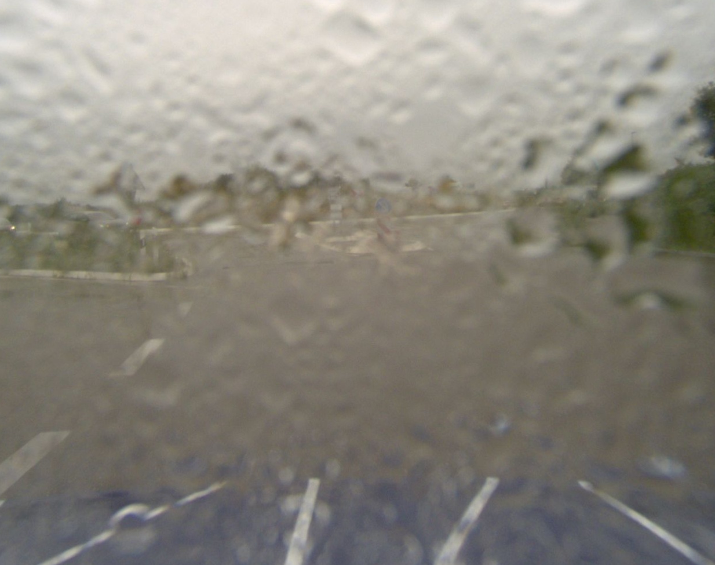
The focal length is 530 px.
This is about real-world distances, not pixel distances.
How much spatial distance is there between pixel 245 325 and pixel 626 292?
6323 mm

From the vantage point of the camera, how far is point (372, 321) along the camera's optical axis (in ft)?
26.1

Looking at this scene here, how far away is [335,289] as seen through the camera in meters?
10.9

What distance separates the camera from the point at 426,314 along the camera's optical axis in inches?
319

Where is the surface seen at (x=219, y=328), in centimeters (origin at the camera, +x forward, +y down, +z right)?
(792, 68, -211)

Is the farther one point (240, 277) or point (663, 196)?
point (663, 196)

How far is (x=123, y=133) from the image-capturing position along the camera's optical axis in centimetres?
1428

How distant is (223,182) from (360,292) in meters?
43.9

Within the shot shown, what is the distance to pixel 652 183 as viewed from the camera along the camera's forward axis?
25.7 m

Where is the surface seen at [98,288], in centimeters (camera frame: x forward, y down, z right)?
(1430, 15, -730)

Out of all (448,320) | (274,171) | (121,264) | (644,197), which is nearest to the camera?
(448,320)

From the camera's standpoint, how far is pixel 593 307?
8.15m

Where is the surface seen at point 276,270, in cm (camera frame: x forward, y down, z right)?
(1443, -35, -231)

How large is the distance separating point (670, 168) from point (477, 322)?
23.2 meters

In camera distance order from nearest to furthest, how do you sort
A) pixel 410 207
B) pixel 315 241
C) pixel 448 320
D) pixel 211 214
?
pixel 448 320
pixel 315 241
pixel 211 214
pixel 410 207

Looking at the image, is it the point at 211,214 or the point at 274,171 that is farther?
the point at 274,171

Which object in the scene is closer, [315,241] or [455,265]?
[455,265]

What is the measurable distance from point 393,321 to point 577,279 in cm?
497

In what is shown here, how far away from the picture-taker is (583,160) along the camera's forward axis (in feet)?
222

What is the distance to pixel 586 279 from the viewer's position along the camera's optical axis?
10.8 meters

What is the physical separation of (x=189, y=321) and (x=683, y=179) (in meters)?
19.8

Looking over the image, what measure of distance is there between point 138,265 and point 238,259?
11.1 feet

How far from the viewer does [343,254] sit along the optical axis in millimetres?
16992
